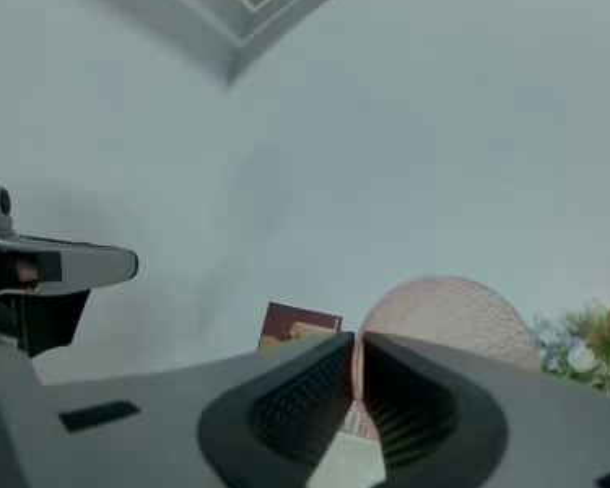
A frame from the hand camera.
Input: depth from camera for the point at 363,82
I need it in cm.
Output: 45.6 centimetres
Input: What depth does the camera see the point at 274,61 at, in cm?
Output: 59.2 centimetres
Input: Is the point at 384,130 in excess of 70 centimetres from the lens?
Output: no
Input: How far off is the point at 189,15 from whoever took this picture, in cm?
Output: 51.4 centimetres
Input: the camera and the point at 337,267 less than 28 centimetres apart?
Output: no
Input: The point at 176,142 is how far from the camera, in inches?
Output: 23.6 inches
